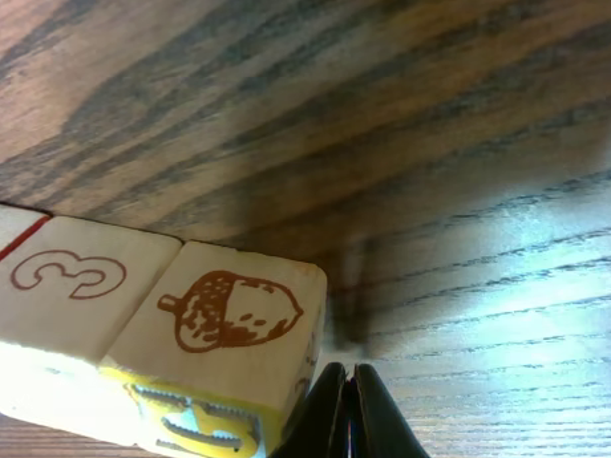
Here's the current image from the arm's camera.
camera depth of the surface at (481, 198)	7 cm
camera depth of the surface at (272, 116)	7 cm
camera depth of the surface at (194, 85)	7 cm
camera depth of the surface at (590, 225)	6 cm
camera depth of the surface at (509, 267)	7 cm
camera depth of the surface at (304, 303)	8 cm
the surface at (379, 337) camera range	9 cm
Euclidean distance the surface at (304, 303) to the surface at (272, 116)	3 cm
